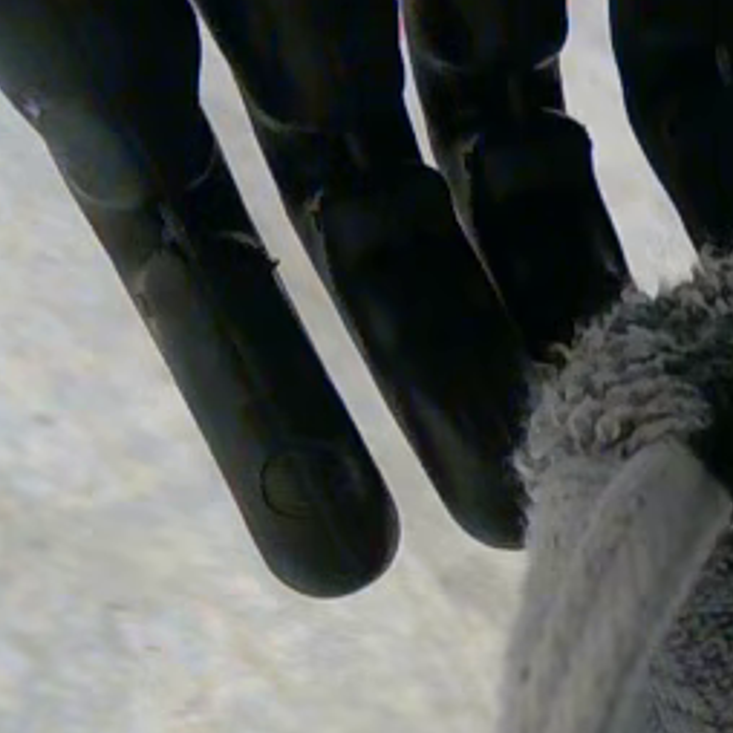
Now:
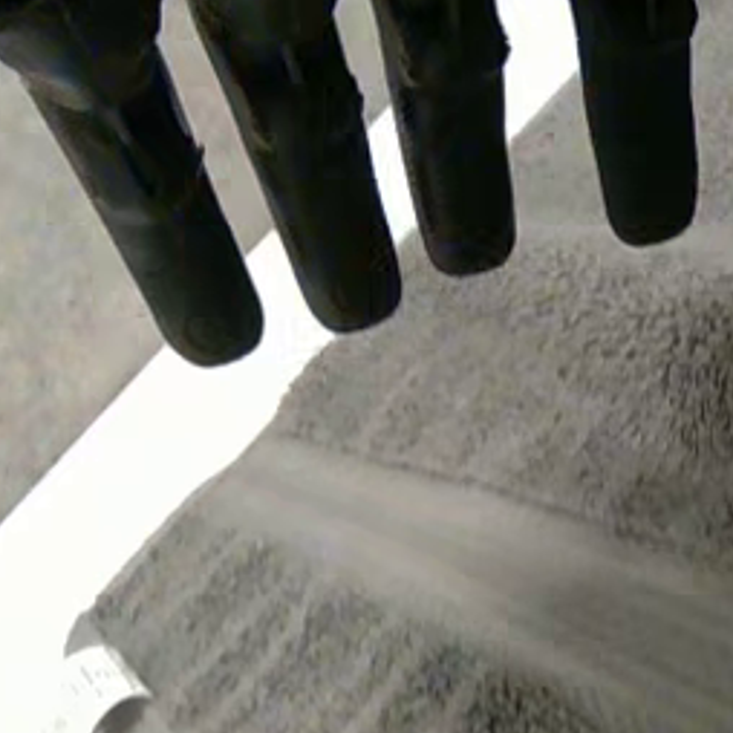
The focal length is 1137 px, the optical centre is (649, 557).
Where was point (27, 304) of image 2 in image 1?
out of view
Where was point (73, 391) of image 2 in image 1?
out of view
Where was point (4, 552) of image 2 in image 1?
out of view
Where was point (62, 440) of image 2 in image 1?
out of view
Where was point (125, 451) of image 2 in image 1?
out of view
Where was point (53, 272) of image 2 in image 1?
out of view
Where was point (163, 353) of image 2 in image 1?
out of view
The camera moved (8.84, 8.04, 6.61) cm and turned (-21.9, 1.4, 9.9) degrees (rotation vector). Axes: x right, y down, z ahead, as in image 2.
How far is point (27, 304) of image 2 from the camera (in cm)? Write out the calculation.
In image 1: out of view, so can't triangulate
Depth ≈ 60.7 cm
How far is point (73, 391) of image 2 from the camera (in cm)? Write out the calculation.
In image 1: out of view, so can't triangulate
Depth ≈ 62.7 cm
